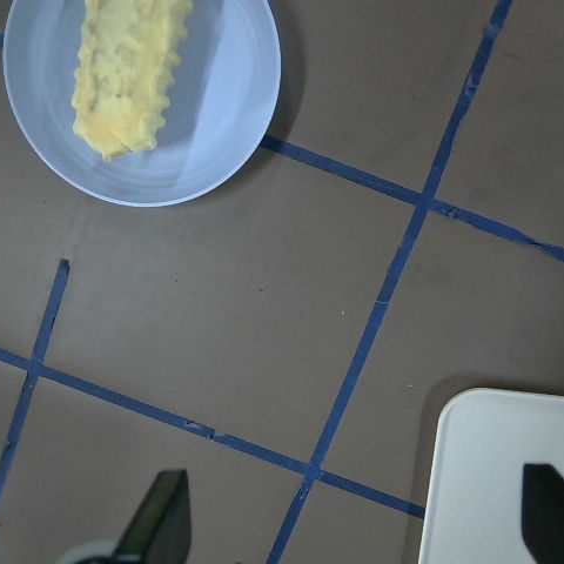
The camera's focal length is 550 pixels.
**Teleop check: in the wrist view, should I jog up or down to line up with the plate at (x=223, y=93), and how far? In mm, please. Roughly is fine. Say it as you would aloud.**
Up by one hundred seventy millimetres.

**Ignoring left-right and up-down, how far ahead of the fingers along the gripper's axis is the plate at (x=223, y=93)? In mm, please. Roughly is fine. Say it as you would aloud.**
Two hundred sixty-seven millimetres.

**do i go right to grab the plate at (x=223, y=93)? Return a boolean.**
False

